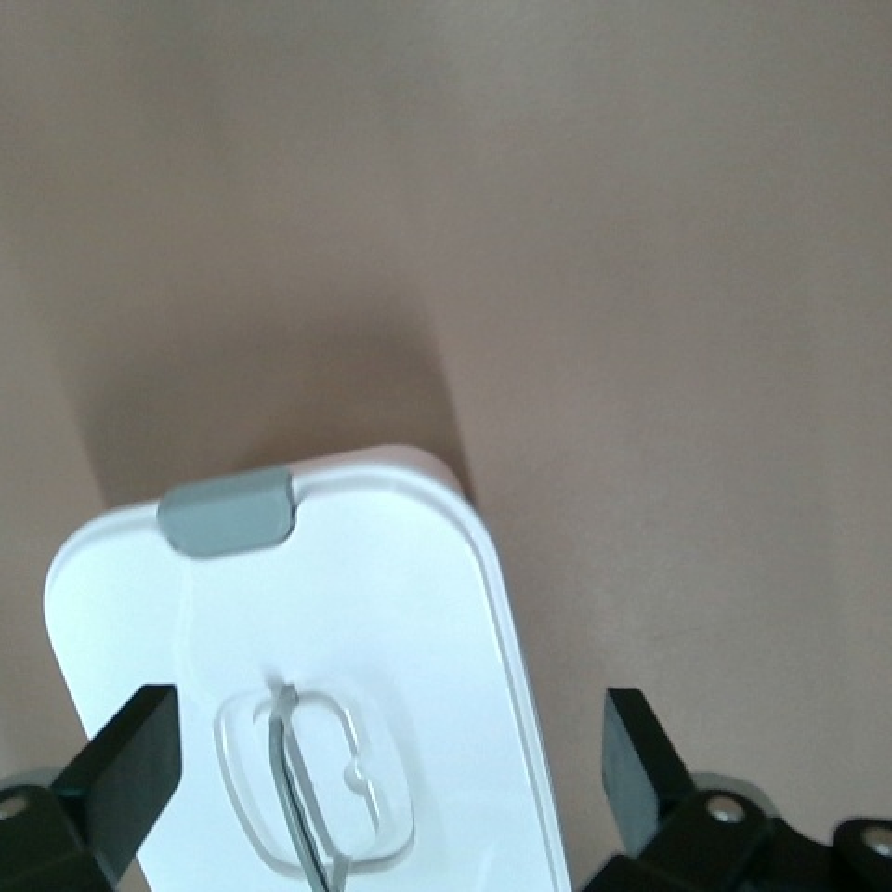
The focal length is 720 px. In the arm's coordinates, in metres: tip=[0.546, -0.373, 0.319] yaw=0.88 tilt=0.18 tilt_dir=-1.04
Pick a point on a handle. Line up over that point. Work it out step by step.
Handle: pixel (290, 788)
Where the gripper would land: (438, 491)
Error right in the picture ≈ -0.079 m
Error up in the picture ≈ -0.162 m
Picture right, in the arm's axes = (cos(yaw), sin(yaw)) = (cos(0.88), sin(0.88)) = (0.637, 0.771)
Picture up, in the arm's axes = (-sin(yaw), cos(yaw)) = (-0.771, 0.637)
Move = error right * picture right + error up * picture up = -0.079 * (0.637, 0.771) + (-0.162) * (-0.771, 0.637) = (0.075, -0.164) m
New position = tip + move = (0.546, -0.373) + (0.075, -0.164) = (0.621, -0.537) m
Length of the move = sqrt(0.075^2 + (-0.164)^2) = 0.180 m
Already lined up (within 0.02 m)? 0.180 >= 0.02, so no
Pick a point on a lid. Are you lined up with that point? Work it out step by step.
Lid: pixel (394, 614)
Where the gripper would land: (438, 491)
Error right in the picture ≈ -0.021 m
Error up in the picture ≈ -0.062 m
Picture right, in the arm's axes = (cos(yaw), sin(yaw)) = (cos(0.88), sin(0.88)) = (0.637, 0.771)
Picture up, in the arm's axes = (-sin(yaw), cos(yaw)) = (-0.771, 0.637)
Move = error right * picture right + error up * picture up = -0.021 * (0.637, 0.771) + (-0.062) * (-0.771, 0.637) = (0.034, -0.056) m
New position = tip + move = (0.546, -0.373) + (0.034, -0.056) = (0.580, -0.429) m
Length of the move = sqrt(0.034^2 + (-0.056)^2) = 0.066 m
Lined up (within 0.02 m)? 0.066 >= 0.02, so no
